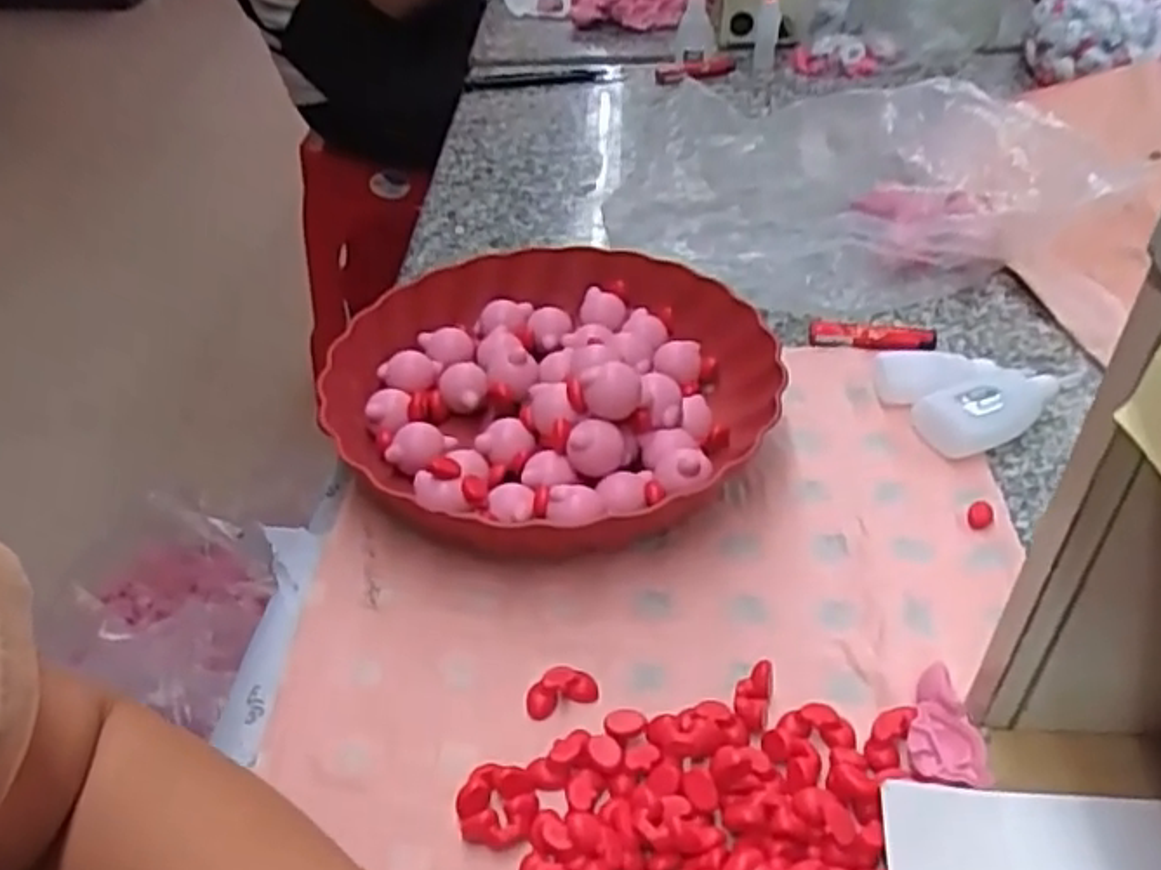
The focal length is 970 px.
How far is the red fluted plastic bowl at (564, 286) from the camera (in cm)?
53.9
